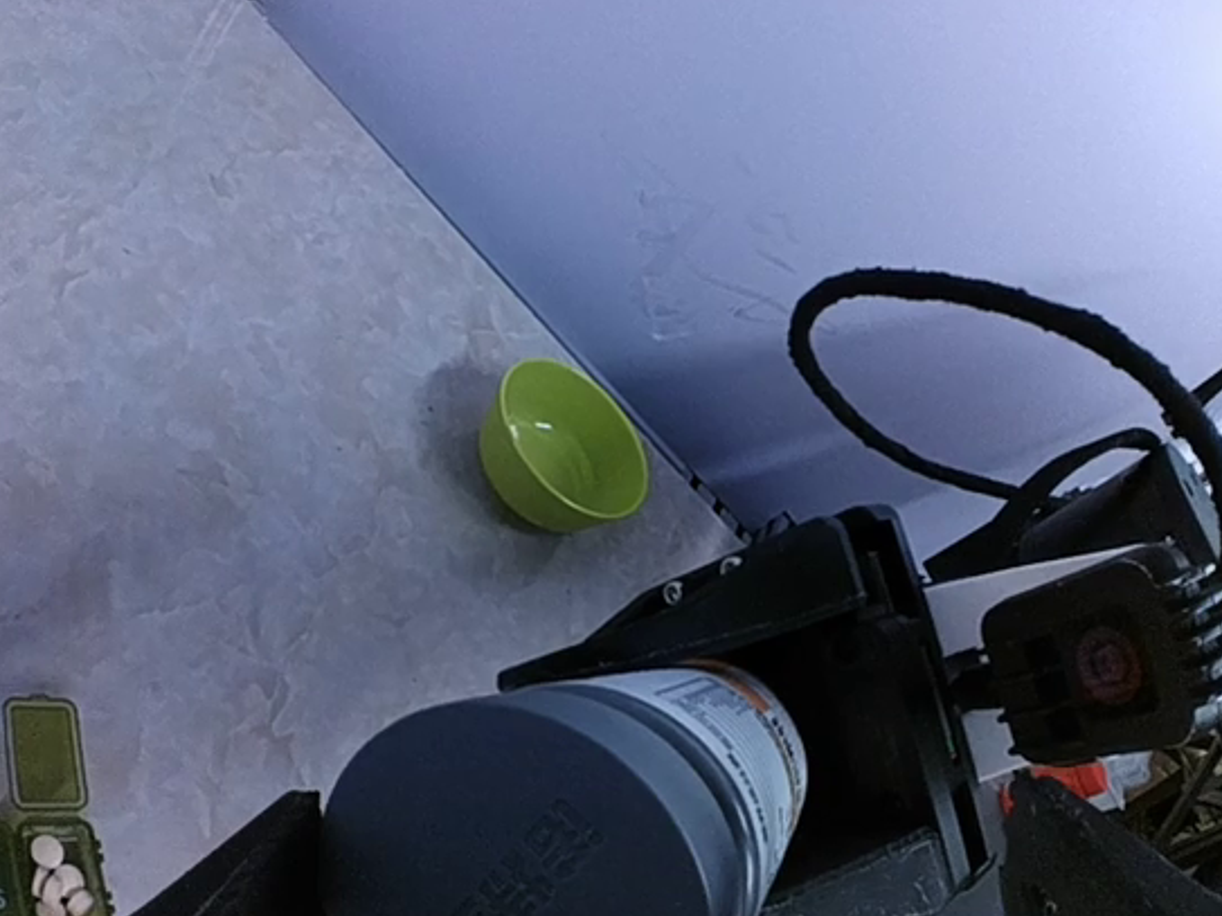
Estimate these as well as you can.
In this photo, of the lid located at (43, 768) and the lime-green bowl, the one closer to the camera is the lid.
A gripper closing on the lime-green bowl needs an opening of about 10.7 cm.
